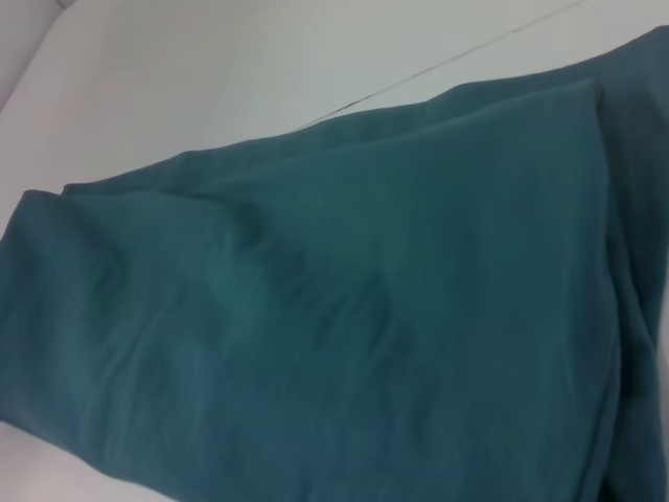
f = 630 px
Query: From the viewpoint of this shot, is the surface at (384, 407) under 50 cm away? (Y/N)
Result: Y
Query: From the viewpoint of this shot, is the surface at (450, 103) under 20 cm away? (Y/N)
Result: N
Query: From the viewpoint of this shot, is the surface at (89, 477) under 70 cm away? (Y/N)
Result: Y
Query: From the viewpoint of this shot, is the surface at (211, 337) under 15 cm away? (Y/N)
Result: N
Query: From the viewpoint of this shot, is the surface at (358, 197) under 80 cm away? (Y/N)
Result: Y
